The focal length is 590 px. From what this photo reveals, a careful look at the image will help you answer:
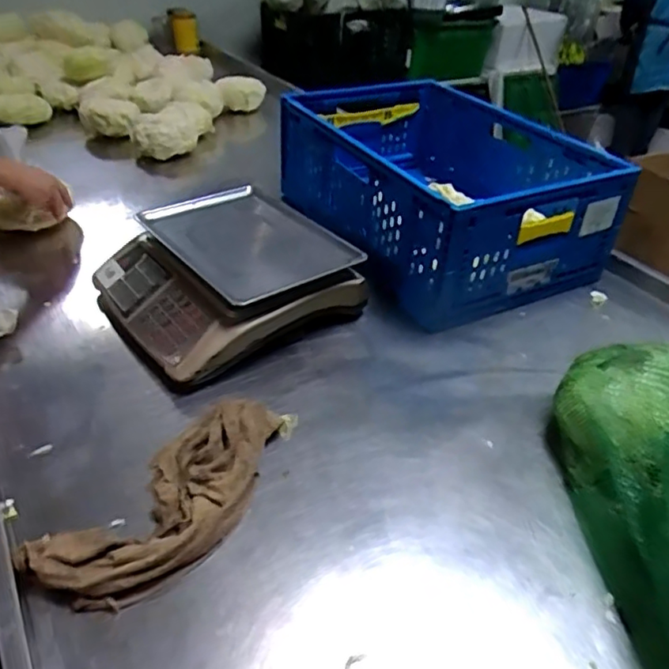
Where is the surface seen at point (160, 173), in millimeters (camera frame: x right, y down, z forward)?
(-409, -379, 1380)

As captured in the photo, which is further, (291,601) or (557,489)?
(557,489)

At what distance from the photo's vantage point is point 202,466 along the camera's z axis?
670 mm

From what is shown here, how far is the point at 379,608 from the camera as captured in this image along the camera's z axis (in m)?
0.573

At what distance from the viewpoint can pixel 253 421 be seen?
2.360ft

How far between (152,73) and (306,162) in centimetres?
78.3

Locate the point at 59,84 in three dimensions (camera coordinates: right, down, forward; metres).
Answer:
(-0.720, -0.655, 1.532)

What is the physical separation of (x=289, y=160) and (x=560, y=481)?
91.8cm

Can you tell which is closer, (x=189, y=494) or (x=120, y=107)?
(x=189, y=494)

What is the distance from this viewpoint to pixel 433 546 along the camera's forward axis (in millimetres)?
631

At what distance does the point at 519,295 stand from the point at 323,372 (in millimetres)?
382

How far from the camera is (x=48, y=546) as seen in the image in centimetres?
57.7

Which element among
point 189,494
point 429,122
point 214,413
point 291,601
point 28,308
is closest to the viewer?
point 291,601

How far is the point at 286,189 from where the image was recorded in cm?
134.3

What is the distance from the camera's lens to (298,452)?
72.6cm

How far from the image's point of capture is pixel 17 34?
1.542 meters

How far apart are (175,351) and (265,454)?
0.682 ft

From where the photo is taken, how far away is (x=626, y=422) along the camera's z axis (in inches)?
25.91

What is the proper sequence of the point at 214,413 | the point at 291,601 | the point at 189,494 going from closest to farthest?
the point at 291,601, the point at 189,494, the point at 214,413

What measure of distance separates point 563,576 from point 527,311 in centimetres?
49.8

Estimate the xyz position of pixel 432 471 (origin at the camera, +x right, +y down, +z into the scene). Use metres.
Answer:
(0.119, 0.167, 0.713)

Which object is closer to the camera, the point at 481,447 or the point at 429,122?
the point at 481,447

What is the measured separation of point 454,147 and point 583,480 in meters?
0.925
